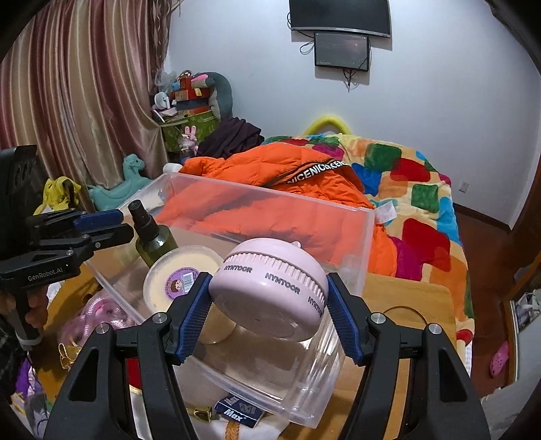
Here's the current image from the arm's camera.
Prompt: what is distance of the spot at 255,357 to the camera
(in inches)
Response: 5.8 inches

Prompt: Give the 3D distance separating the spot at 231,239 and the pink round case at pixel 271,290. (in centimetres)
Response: 17.8 centimetres

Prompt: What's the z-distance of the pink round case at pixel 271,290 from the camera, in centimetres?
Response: 8.3 centimetres

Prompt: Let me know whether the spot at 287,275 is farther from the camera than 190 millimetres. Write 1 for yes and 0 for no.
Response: 0

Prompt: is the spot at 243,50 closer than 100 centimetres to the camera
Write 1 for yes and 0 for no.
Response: 0

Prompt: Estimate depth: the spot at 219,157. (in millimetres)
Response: 897 millimetres

